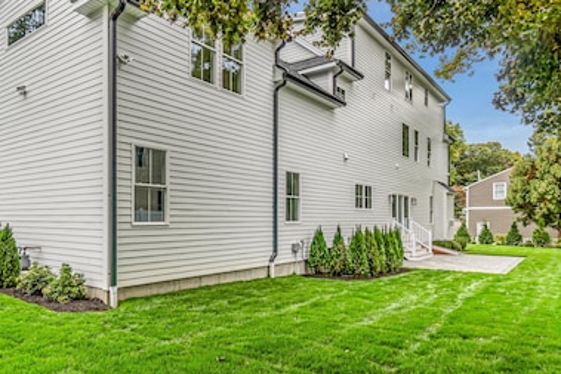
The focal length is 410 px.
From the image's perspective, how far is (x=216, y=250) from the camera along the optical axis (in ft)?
27.1

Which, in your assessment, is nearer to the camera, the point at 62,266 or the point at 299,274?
the point at 62,266

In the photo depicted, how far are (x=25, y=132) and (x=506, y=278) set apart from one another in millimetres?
11649

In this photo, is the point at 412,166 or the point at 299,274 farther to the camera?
the point at 412,166

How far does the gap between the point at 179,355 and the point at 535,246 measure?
26773 millimetres

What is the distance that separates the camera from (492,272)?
11.7 m

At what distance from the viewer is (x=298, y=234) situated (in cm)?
1075

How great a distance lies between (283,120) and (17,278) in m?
6.91

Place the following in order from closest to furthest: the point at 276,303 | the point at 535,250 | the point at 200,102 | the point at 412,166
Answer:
the point at 276,303 < the point at 200,102 < the point at 412,166 < the point at 535,250

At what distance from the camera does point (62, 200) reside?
7010mm

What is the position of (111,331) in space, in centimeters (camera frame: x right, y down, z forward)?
(-210, 180, 462)

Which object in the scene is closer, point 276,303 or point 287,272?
point 276,303

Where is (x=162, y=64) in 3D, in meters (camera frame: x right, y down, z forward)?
(-2.18, -2.19, 7.42)

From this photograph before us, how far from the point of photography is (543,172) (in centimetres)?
2529

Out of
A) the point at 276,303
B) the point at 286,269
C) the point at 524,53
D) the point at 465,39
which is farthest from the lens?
the point at 286,269

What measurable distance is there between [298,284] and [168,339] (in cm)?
465

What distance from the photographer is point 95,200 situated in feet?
21.0

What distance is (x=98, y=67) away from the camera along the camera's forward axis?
6.63 m

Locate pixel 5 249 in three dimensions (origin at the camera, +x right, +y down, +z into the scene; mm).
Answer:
(-5311, 1178, 7070)

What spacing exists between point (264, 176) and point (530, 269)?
28.6 ft

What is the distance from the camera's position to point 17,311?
5.30 metres

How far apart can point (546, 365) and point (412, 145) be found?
1470cm

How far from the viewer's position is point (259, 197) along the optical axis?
30.9 feet
